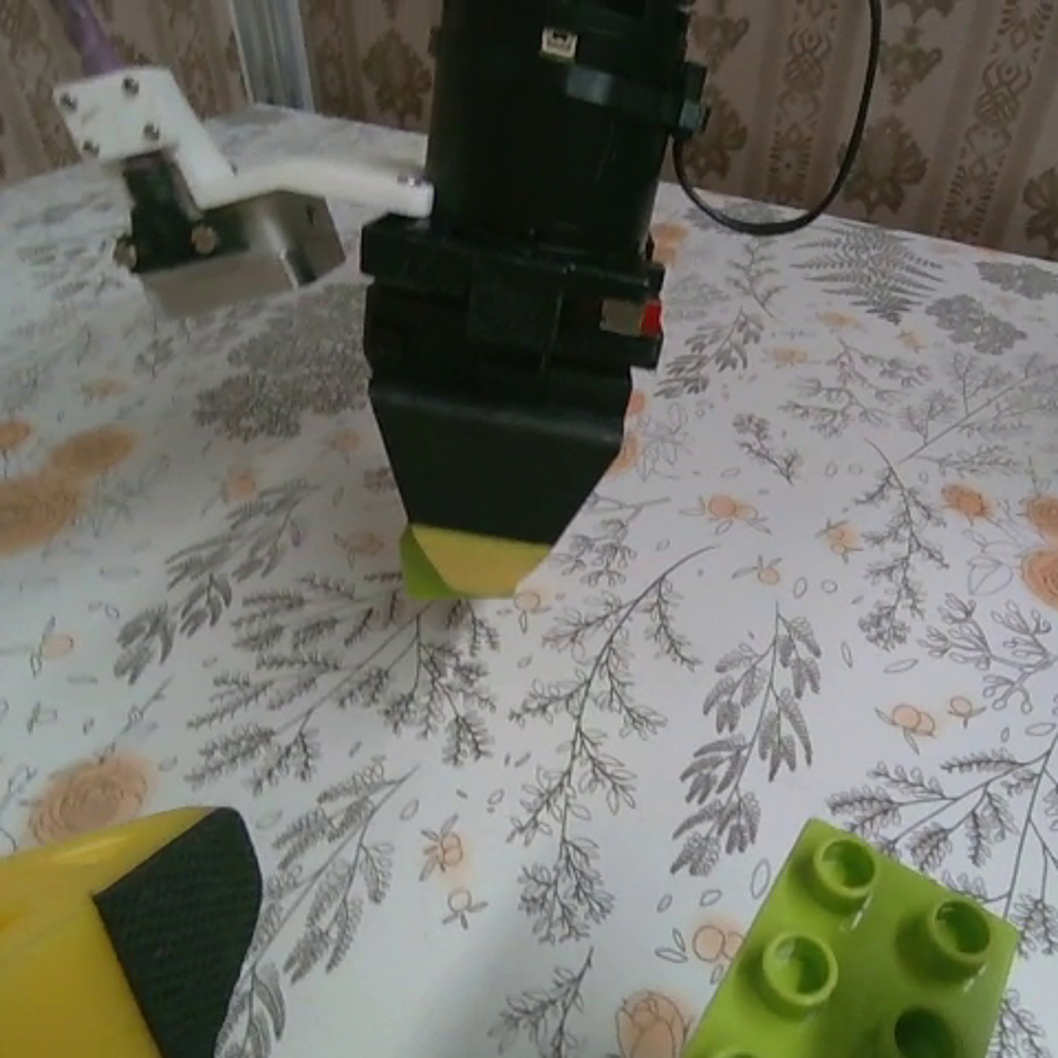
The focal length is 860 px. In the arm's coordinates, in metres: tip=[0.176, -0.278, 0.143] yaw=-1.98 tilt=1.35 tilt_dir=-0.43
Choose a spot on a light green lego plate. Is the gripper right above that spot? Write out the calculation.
Light green lego plate: pixel (862, 959)
Spot straight below the gripper: below the picture
Gap right in the picture ≈ 0.027 m
Gap up in the picture ≈ 0.000 m
Picture right, in the arm's axes = (cos(yaw), sin(yaw)) = (cos(-1.98), sin(-1.98)) = (-0.398, -0.917)
Picture up, in the arm's axes = (-sin(yaw), cos(yaw)) = (0.917, -0.398)
Move = gap right · picture right + gap up · picture up = 0.027 · (-0.398, -0.917) + 0.000 · (0.917, -0.398) = (-0.011, -0.025) m
New position = tip + move = (0.176, -0.278) + (-0.011, -0.025) = (0.165, -0.303) m
Distance to move = √((-0.011)² + (-0.025)²) = 0.027 m
Lined up (within 0.02 m)? 0.027 ≥ 0.02, so no
